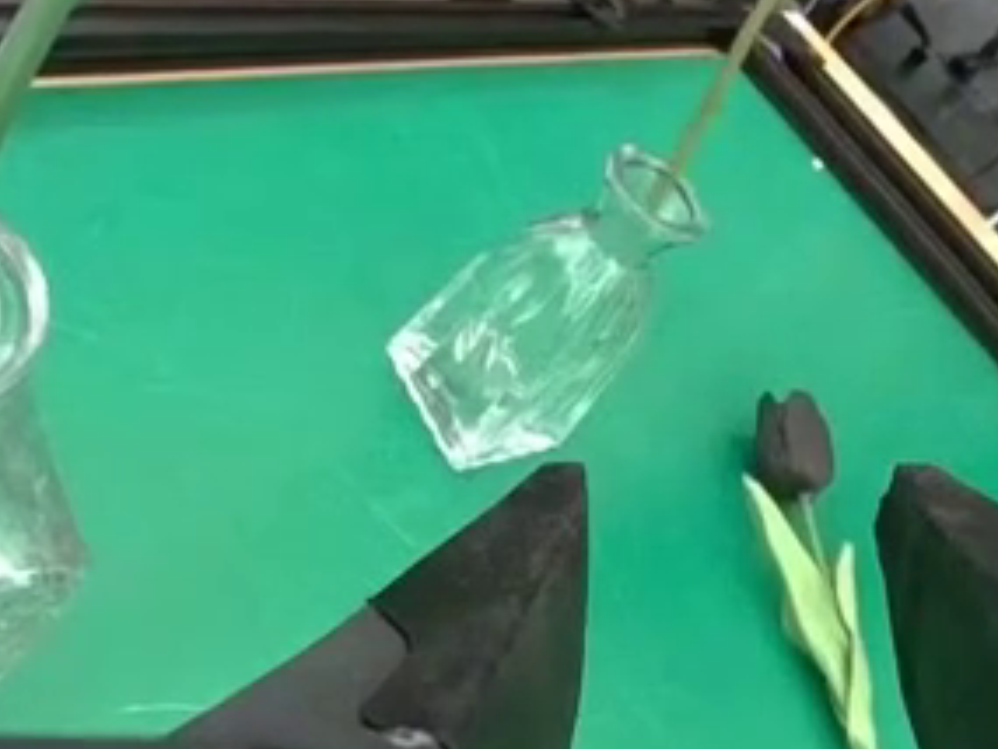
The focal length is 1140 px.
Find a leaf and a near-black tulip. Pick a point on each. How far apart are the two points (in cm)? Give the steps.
Leaf: pixel (810, 607), depth ~ 42.4 cm
Near-black tulip: pixel (793, 456), depth ~ 45.9 cm
Gap across the image ~ 5.2 cm
Depth gap = 45.9 - 42.4 = 3.5 cm
Total distance = sqrt(gap across the image**2 + depth gap**2) = sqrt(5.2**2 + 3.5**2) = 6.3 cm
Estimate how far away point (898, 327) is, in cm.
64.1
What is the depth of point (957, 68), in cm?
353.4
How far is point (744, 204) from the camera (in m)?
0.623
